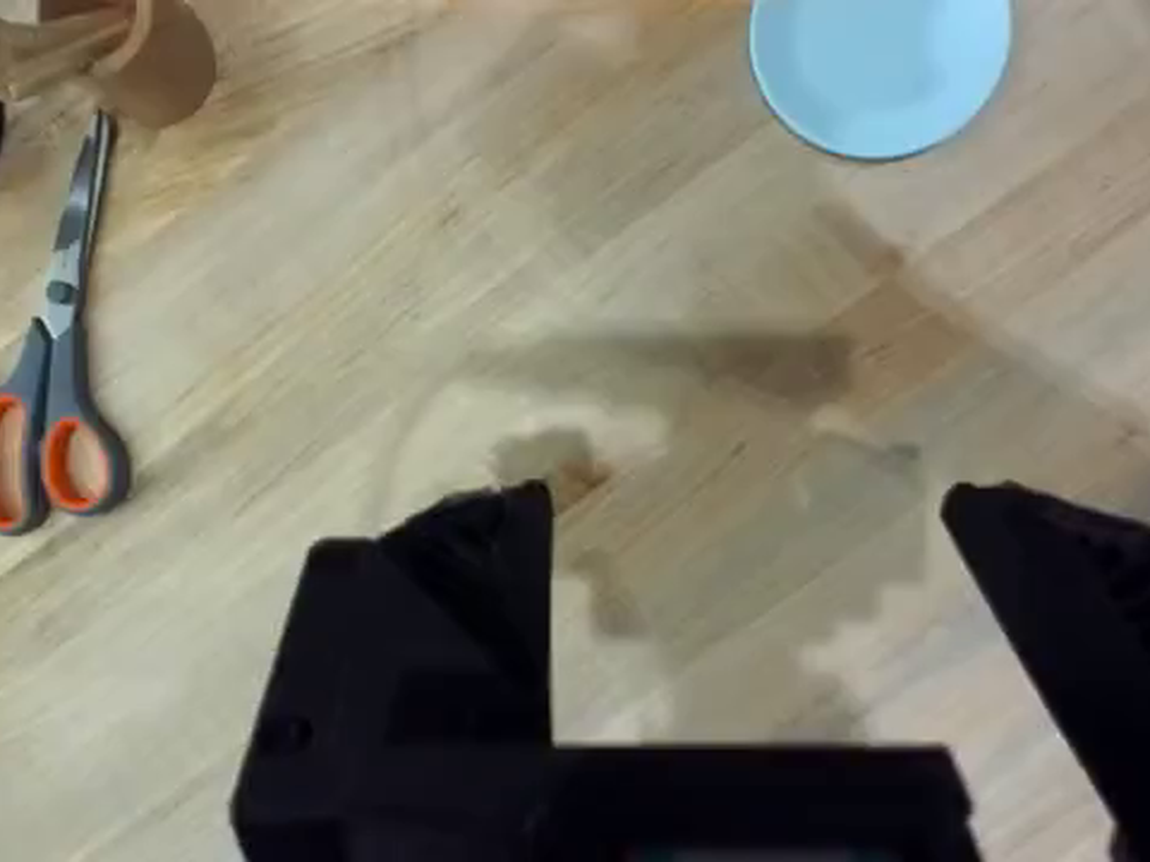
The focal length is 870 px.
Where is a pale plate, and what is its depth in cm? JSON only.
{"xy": [882, 68], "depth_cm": 39.7}
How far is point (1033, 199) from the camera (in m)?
0.40
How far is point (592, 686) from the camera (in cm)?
40.9
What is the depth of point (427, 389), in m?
0.42
